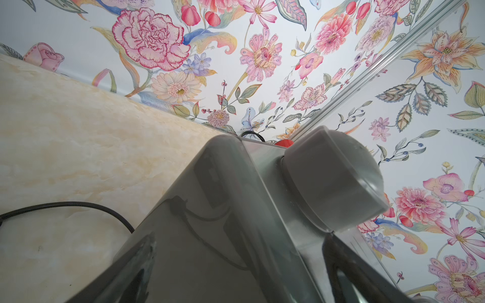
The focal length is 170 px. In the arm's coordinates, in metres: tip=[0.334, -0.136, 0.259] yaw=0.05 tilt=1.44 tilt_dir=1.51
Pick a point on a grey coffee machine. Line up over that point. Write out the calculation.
Grey coffee machine: pixel (235, 239)
Spot straight below the gripper: (240, 243)
Error right in the picture ≈ -0.002 m
Error up in the picture ≈ 0.003 m
Picture right, in the arm's axes = (cos(yaw), sin(yaw)) = (cos(0.05), sin(0.05)) = (0.999, 0.050)
Picture up, in the arm's axes = (-sin(yaw), cos(yaw)) = (-0.050, 0.999)
Move = error right · picture right + error up · picture up = -0.002 · (0.999, 0.050) + 0.003 · (-0.050, 0.999) = (-0.002, 0.003) m
New position = tip + move = (0.334, -0.136) + (-0.002, 0.003) = (0.332, -0.133) m
Length of the move = √((-0.002)² + 0.003²) = 0.004 m
Lined up before moving (within 0.02 m)? 0.004 < 0.02, so yes
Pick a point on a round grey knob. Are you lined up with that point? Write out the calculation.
Round grey knob: pixel (342, 158)
Spot straight below the gripper: (240, 243)
Error right in the picture ≈ 0.038 m
Error up in the picture ≈ 0.041 m
Picture right, in the arm's axes = (cos(yaw), sin(yaw)) = (cos(0.05), sin(0.05)) = (0.999, 0.050)
Picture up, in the arm's axes = (-sin(yaw), cos(yaw)) = (-0.050, 0.999)
Move = error right · picture right + error up · picture up = 0.038 · (0.999, 0.050) + 0.041 · (-0.050, 0.999) = (0.036, 0.043) m
New position = tip + move = (0.334, -0.136) + (0.036, 0.043) = (0.370, -0.093) m
Length of the move = √(0.036² + 0.043²) = 0.056 m
Lined up (within 0.02 m)? 0.056 ≥ 0.02, so no
